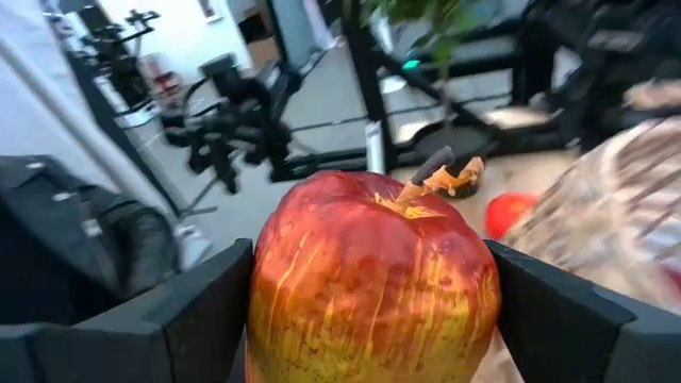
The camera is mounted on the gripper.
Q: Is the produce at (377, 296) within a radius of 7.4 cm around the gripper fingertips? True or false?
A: true
